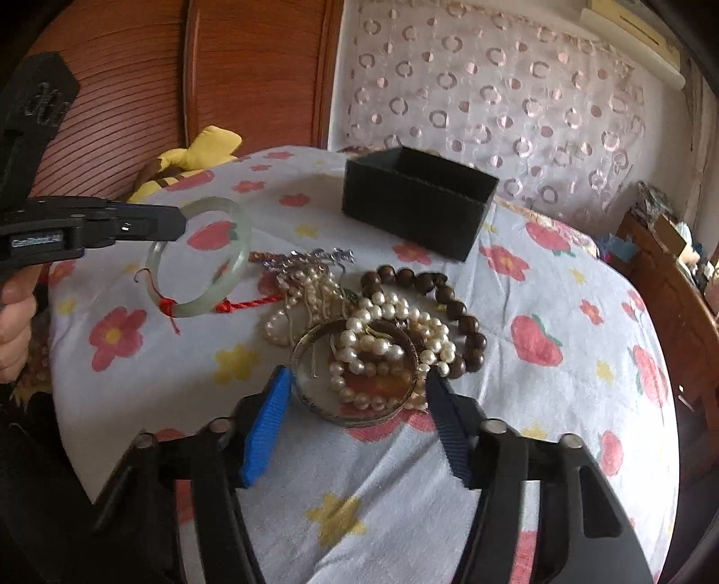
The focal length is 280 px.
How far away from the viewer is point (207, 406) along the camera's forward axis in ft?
0.377

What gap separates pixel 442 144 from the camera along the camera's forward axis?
1.740 metres

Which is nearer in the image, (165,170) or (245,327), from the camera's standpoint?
(245,327)

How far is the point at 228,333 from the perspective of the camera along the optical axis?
14.8 cm

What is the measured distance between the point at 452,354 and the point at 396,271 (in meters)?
0.089

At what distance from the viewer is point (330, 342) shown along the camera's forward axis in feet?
0.486

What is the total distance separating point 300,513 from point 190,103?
3.173ft

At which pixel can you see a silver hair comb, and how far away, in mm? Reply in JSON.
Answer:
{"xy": [310, 261], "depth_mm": 184}

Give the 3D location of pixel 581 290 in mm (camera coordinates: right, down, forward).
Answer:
(239, -13, 225)

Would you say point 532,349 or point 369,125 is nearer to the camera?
point 532,349

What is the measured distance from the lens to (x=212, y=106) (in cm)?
64.1

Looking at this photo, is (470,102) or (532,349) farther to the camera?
(470,102)

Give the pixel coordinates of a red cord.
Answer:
(247, 306)

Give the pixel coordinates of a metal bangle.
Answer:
(315,400)

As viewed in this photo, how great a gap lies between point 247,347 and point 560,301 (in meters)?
0.256

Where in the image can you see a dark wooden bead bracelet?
(450,297)

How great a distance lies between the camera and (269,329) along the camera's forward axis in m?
0.153

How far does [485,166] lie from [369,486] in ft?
6.979

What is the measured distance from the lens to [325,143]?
2.038 m

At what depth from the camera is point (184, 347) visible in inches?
5.36

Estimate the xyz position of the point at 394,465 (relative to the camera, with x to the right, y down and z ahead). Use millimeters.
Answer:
(16, 72, 107)
